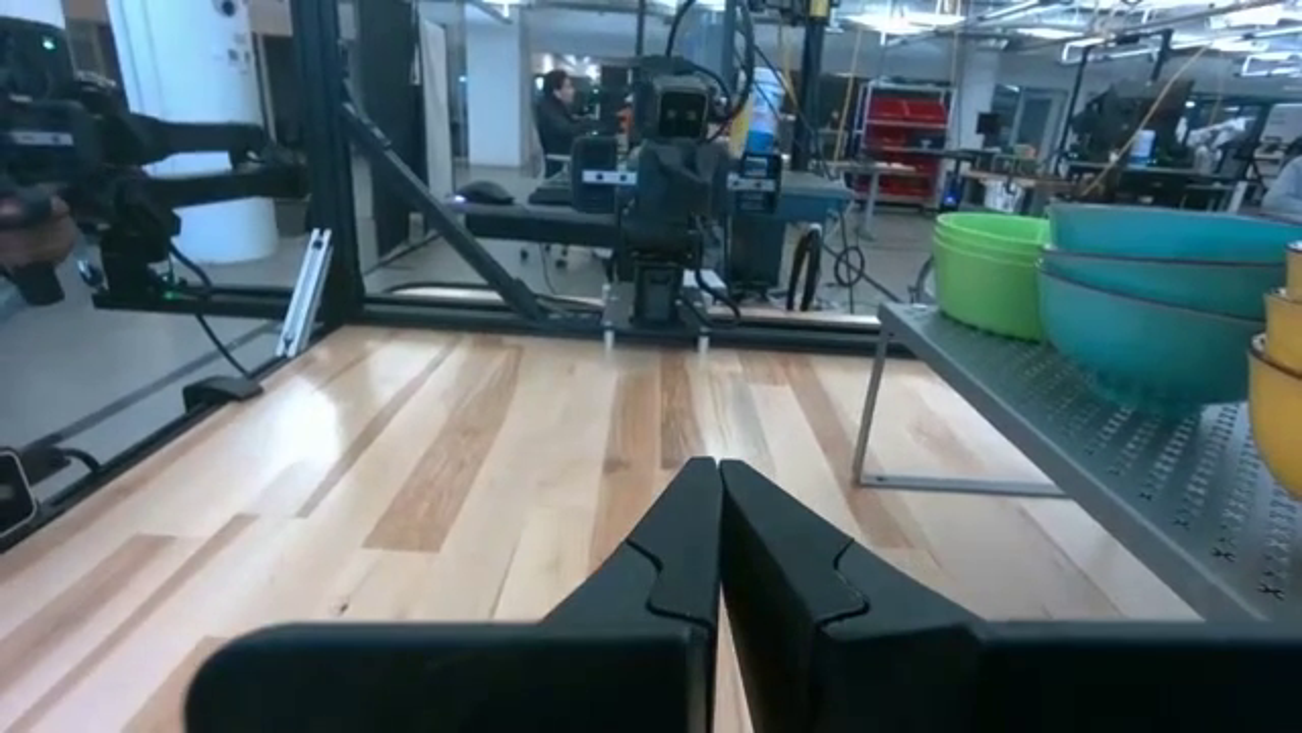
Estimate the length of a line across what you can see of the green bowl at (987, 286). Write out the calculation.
Actual size ≈ 4.3 cm
Edge pixels: (981, 328), (996, 256)
Apparent size = √((996 − 981)² + (328 − 256)²) = 74 px
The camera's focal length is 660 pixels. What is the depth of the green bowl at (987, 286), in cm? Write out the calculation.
Depth = focal length × actual size / apparent size = 660 × 4.3 / 74 = 38.4 cm
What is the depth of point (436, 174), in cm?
358.8
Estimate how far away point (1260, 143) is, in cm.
338.8
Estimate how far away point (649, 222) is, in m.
0.700
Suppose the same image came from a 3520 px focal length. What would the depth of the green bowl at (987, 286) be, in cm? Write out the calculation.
Depth = focal length × actual size / apparent size = 3520 × 4.3 / 74 = 204.5 cm
